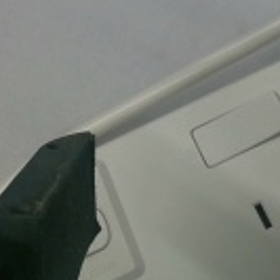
Seen from the camera, of pixel (43, 34) and pixel (167, 239) the further one is pixel (43, 34).
The direct distance between pixel (197, 194) and pixel (123, 1) works out to 10.0 centimetres.
Pixel (28, 123) is at a depth of 18.9 centimetres.
In the real scene, pixel (224, 253) and pixel (28, 123) are separated by 9.9 centimetres, point to point.
Measured from the camera, pixel (123, 1) is 19.7 centimetres away.
